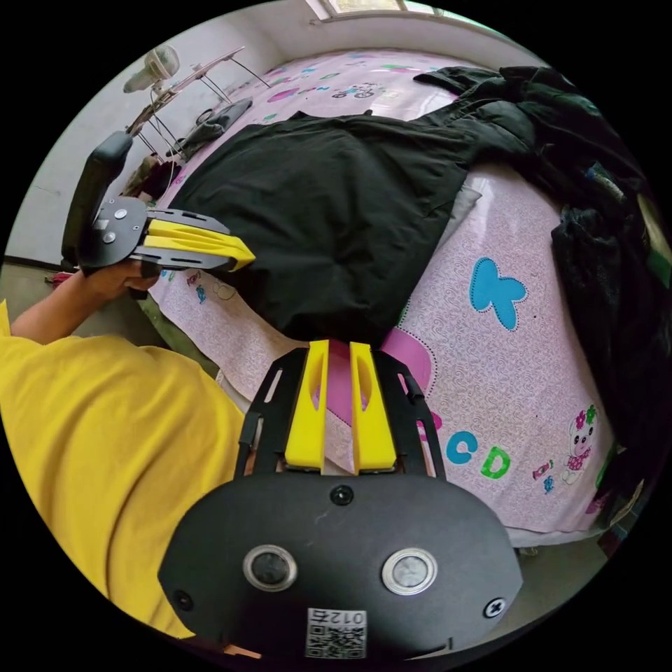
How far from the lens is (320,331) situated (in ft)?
0.61

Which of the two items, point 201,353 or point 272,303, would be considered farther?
point 201,353

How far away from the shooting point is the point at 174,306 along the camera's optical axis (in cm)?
29.7

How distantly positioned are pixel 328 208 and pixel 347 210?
0.02 metres

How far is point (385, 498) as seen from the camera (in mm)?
43

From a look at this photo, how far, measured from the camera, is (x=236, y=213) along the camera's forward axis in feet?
0.74

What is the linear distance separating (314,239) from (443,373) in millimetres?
192

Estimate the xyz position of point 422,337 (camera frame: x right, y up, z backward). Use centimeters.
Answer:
(8.3, 0.6, -17.8)

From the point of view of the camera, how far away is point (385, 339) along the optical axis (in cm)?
19.0

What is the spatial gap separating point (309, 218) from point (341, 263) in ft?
0.24

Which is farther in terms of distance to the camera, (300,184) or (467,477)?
(300,184)

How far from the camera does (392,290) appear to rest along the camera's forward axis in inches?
6.49

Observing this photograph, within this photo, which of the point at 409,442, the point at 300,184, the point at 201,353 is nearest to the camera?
the point at 409,442

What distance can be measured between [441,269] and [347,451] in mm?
213

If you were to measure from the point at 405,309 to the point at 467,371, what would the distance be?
9.1cm

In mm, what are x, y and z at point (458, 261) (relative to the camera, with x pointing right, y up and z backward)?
(128, 87, -173)

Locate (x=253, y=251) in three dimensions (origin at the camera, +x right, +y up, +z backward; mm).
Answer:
(-100, 109, -206)

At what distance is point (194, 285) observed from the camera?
0.29m

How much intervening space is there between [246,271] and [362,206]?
14.7 cm

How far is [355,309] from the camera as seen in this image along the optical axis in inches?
6.59

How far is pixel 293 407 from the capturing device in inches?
2.98

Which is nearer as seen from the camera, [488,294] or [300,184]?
[488,294]

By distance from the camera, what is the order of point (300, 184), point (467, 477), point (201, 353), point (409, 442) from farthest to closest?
point (201, 353)
point (300, 184)
point (467, 477)
point (409, 442)
